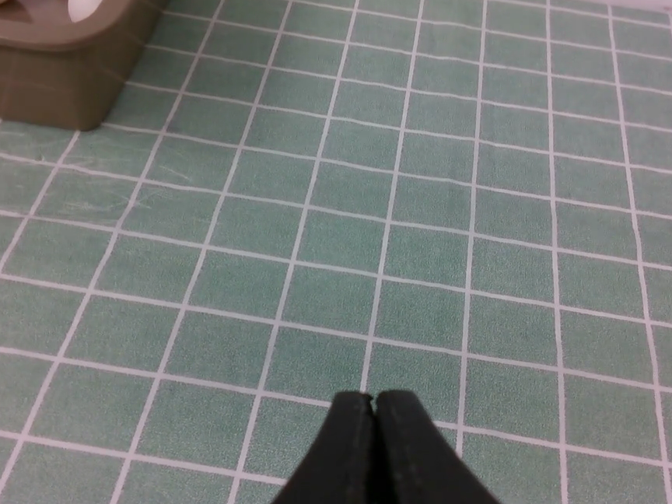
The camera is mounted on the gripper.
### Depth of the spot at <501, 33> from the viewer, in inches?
About 20.7 inches

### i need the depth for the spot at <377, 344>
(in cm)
About 35.7 centimetres

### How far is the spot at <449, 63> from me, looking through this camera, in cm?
About 50.0 centimetres

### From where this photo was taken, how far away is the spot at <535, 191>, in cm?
About 43.0 centimetres

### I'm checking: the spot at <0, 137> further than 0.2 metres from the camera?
Yes

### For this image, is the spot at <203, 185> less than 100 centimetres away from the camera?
Yes

